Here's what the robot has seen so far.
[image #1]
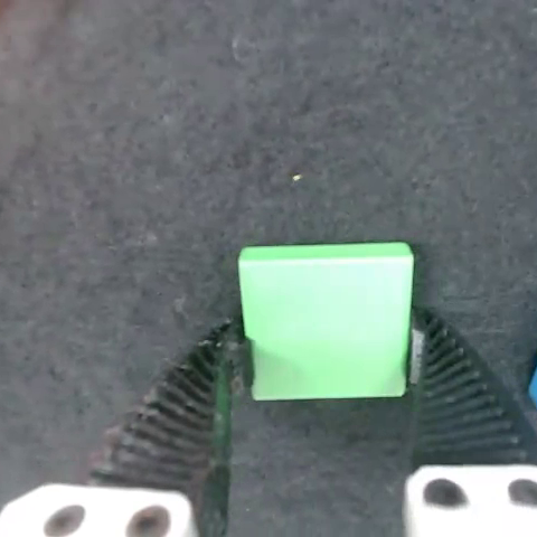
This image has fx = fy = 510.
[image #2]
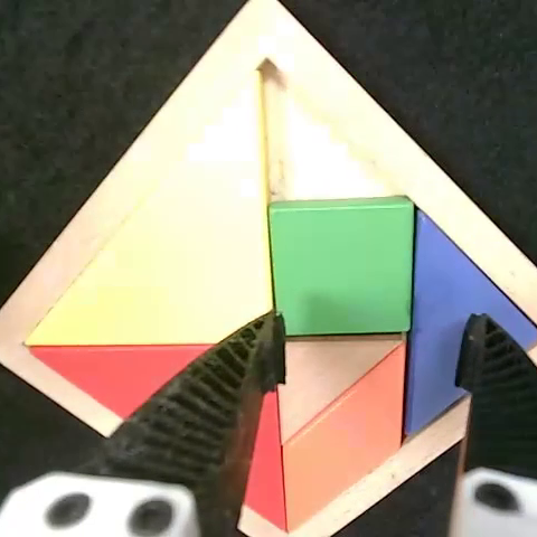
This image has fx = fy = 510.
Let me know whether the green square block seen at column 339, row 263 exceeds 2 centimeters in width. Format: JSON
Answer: {"estimate": true}
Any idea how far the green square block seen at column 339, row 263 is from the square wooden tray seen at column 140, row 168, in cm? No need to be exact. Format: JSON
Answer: {"estimate_cm": 6}
